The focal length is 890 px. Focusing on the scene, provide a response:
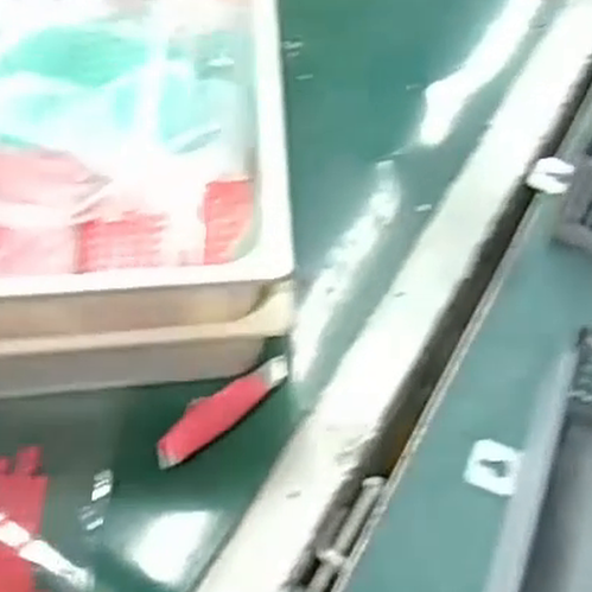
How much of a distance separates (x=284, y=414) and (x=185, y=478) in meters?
0.08

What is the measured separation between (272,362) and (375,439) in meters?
0.09

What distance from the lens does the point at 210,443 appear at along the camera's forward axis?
61.6 cm

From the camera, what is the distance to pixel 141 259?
2.026 feet

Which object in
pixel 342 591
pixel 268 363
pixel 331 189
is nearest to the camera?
pixel 342 591

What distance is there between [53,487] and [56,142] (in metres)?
0.23

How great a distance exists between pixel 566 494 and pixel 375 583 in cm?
13.4

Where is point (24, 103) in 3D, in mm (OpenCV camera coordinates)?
(-185, -132, 609)

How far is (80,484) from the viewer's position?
613mm

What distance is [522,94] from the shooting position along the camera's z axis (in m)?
0.77

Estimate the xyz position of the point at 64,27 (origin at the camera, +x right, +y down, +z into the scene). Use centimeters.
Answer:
(-17.8, -20.7, 67.7)

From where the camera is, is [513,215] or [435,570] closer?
[435,570]

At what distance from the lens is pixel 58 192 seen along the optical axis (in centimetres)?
60.7

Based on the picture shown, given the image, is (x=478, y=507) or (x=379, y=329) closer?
(x=478, y=507)

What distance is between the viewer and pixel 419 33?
81.6 cm

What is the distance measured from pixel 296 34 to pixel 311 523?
443 mm

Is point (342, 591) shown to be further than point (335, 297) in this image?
No

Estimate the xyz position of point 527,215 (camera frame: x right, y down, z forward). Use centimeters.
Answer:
(18.8, -6.5, 70.6)

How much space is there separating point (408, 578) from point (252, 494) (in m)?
0.11

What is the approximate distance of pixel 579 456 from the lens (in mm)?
583

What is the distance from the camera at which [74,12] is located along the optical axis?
2.252 feet

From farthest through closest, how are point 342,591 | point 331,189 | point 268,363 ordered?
point 331,189 → point 268,363 → point 342,591

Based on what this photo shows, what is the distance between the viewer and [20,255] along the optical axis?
0.59 meters
